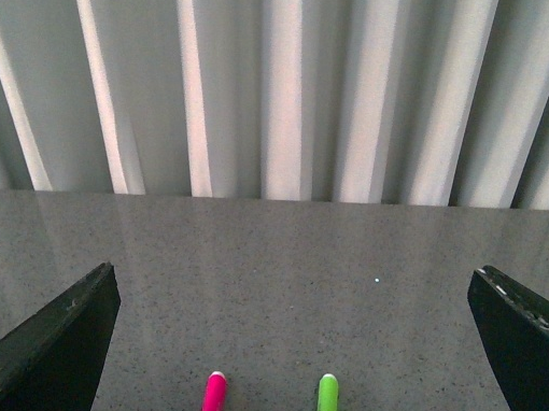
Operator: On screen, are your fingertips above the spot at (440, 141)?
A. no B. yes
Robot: A.
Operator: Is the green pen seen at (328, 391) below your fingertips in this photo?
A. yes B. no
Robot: A.
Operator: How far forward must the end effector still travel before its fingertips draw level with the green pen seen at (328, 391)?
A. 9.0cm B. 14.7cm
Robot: B.
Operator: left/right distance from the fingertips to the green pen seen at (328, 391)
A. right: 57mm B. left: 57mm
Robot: A.
